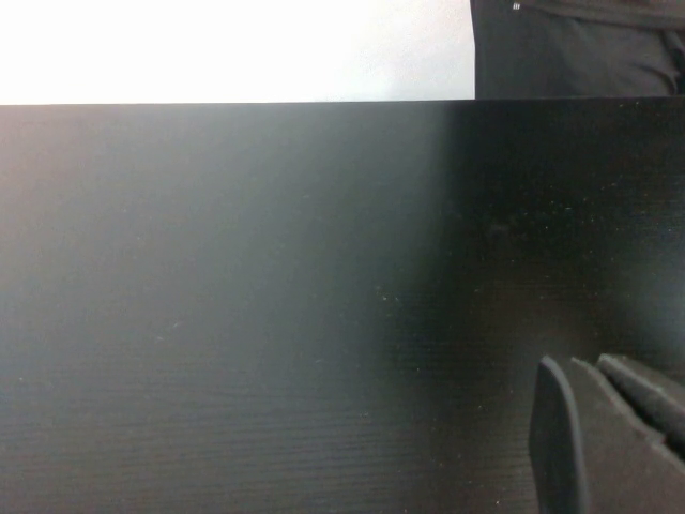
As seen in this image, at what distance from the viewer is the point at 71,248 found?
42.6 cm

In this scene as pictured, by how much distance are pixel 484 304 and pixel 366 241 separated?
91mm

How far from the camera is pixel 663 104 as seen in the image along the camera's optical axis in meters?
0.575

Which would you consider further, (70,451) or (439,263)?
(439,263)

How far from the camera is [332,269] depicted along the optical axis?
41.0cm

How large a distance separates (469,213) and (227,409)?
0.224 meters

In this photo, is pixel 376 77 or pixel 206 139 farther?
pixel 376 77

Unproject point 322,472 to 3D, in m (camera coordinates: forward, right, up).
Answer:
(0.302, -0.007, -0.093)

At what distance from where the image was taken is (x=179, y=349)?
0.360 meters

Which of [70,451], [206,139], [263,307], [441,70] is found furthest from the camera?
[441,70]

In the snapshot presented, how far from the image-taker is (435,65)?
67.3 centimetres

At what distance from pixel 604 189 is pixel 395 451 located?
278 mm

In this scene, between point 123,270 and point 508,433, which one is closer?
point 508,433

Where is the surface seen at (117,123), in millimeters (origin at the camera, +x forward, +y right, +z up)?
(552, -187, 125)

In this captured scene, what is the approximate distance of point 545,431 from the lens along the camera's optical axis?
10.7 centimetres

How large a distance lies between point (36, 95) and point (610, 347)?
0.592 m

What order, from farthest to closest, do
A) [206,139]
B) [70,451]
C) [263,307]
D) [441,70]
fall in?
[441,70], [206,139], [263,307], [70,451]

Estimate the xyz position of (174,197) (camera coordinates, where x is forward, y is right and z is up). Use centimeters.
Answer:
(47.1, -11.8, 5.4)

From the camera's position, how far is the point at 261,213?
1.496 ft

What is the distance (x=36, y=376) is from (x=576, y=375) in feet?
1.031

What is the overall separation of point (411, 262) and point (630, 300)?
132mm

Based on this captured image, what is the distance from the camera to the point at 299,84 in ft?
2.213

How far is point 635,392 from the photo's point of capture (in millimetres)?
97
